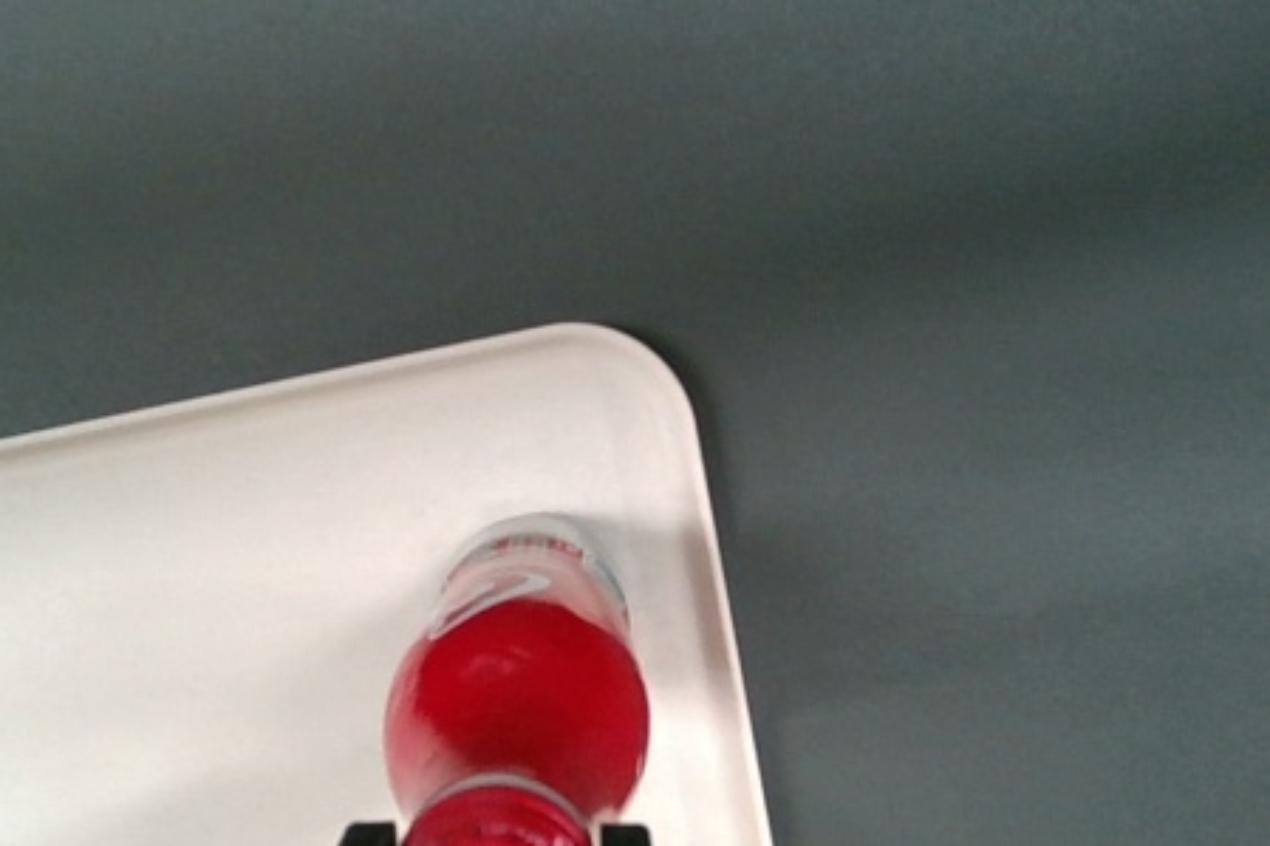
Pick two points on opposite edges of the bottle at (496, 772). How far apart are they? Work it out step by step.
Physical size ≈ 4.3 cm
Edges: (388, 772), (640, 772)
Size in pixels = 640 − 388 = 252 px
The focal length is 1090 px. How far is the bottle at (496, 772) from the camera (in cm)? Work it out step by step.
Depth = focal length × physical size / size in pixels = 1090 × 4.3 / 252 = 18.6 cm
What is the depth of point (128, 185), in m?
0.310
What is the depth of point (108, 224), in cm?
31.1
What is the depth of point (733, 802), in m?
0.317
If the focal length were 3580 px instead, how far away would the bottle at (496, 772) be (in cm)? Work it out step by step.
Depth = focal length × physical size / size in pixels = 3580 × 4.3 / 252 = 61.1 cm
